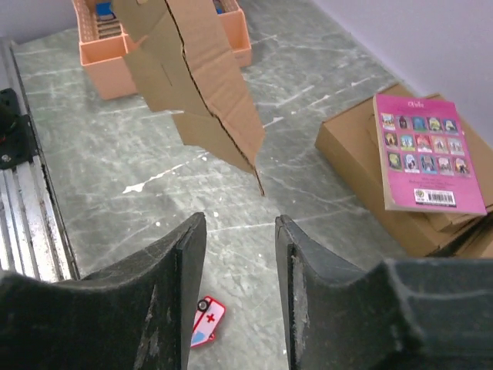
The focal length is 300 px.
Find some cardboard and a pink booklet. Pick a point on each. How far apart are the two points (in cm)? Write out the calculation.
Cardboard: at (481, 153), depth ≈ 44.5 cm
Pink booklet: at (428, 176), depth ≈ 41.6 cm
Offset in the image plane ≈ 10.3 cm
Depth offset = 44.5 - 41.6 = 2.9 cm
Distance = √(offset in the image plane² + depth offset²) = √(10.3² + 2.9²) = 10.7 cm
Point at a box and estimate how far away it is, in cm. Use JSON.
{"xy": [344, 142], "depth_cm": 49.3}
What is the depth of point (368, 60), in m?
0.680
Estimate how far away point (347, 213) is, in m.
0.498
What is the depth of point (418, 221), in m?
0.424
